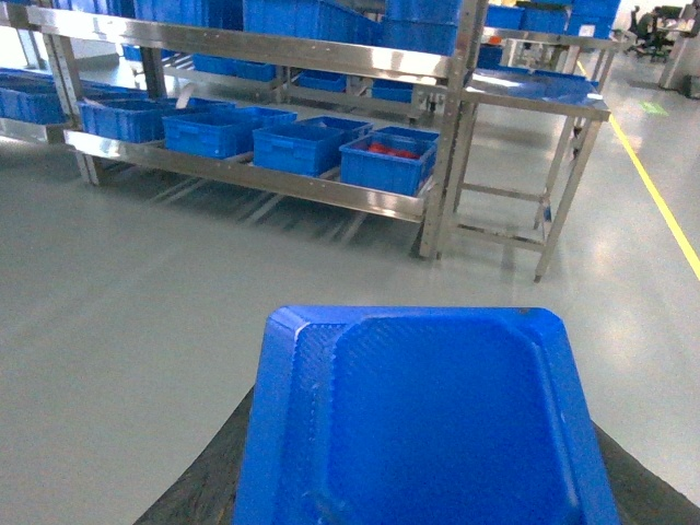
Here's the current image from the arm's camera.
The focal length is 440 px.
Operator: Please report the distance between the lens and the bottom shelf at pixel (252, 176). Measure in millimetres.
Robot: Approximately 2010 millimetres.
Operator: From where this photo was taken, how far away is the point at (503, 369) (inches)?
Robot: Depth: 2.6 inches.
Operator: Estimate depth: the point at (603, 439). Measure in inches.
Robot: 2.7 inches.
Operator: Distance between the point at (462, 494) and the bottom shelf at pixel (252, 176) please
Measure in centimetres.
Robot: roughly 206.7 centimetres
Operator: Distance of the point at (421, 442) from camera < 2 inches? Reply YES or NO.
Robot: NO
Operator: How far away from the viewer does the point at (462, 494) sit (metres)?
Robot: About 0.062 metres.
